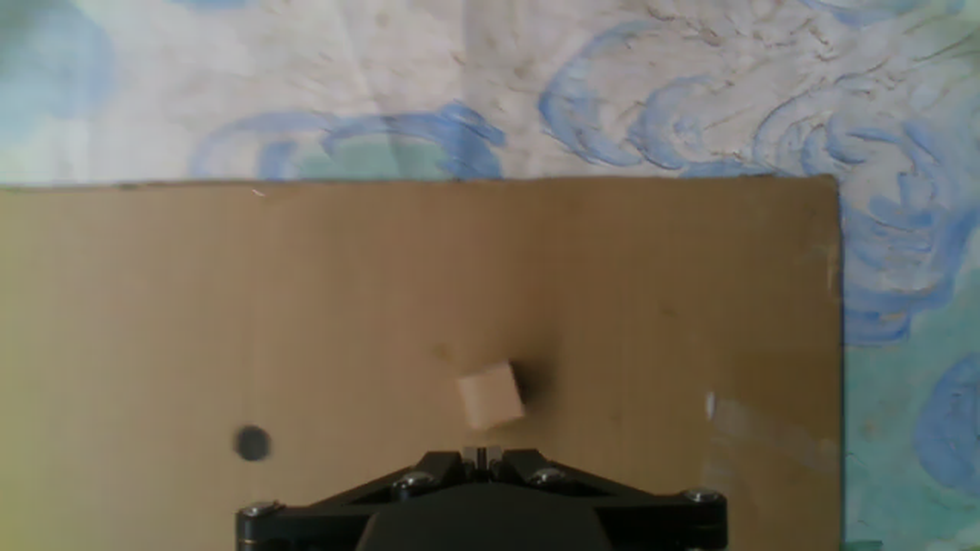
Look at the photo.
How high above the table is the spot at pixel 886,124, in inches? ~0.0 inches
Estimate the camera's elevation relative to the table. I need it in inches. ~15.9 inches
